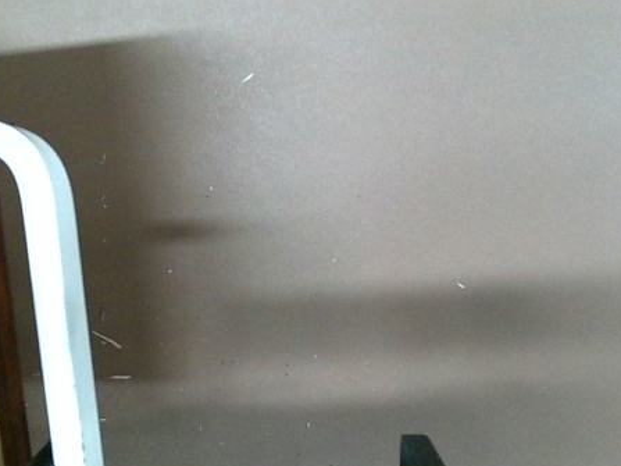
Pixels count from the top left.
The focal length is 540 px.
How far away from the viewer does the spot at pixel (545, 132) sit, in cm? approximately 26.3 centimeters
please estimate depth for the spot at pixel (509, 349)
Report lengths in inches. approximately 10.7 inches
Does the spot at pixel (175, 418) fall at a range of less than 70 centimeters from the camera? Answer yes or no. yes
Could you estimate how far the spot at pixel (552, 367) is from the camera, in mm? approximately 273 millimeters
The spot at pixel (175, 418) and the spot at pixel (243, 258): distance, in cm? approximately 9.3 centimeters
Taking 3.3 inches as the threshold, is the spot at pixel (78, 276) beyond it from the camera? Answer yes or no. yes
